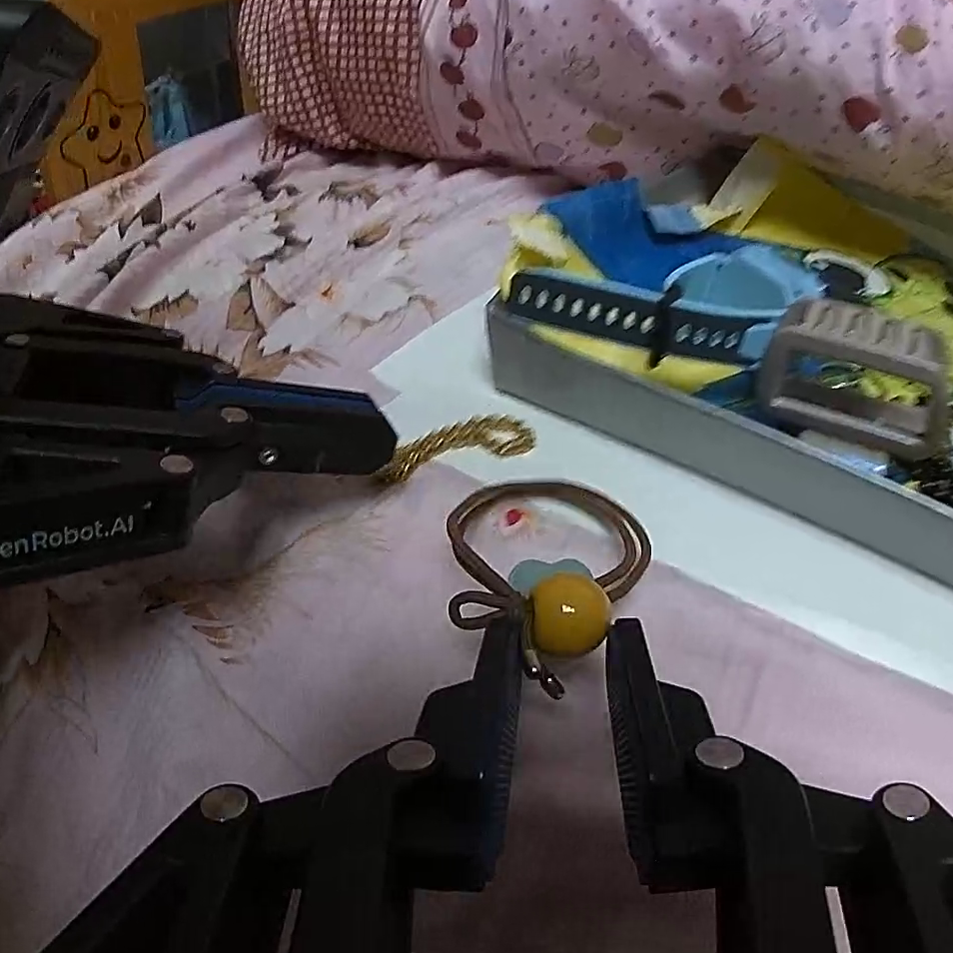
> How broad is the yellow bead?
Options: 2.7 centimeters | 4.5 centimeters | 1.6 centimeters
1.6 centimeters
> For this image, determine the depth of the grey tray.
Options: 17.7 centimeters | 9.3 centimeters | 4.9 centimeters | 2.6 centimeters
17.7 centimeters
